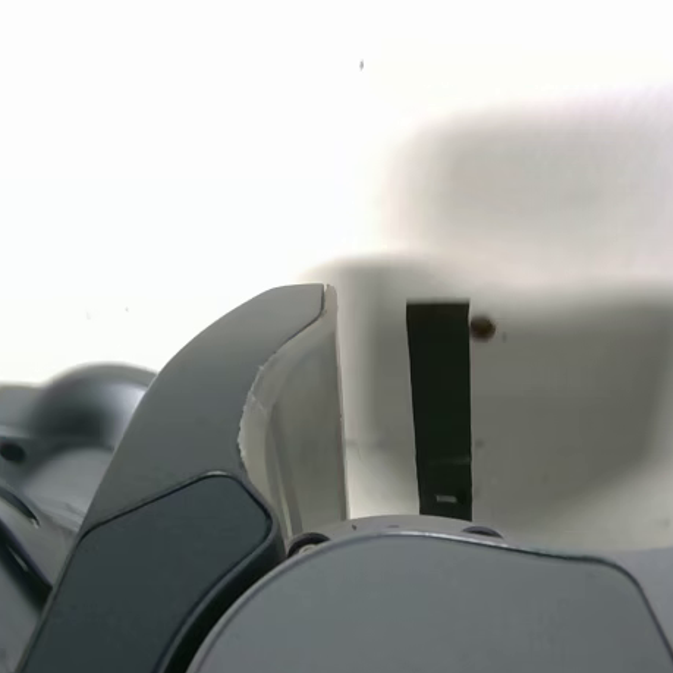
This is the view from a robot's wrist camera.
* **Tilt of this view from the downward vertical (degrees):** 28
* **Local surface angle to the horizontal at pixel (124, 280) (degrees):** 0
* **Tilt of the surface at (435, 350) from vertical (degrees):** 90
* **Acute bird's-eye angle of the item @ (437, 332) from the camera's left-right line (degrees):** 83
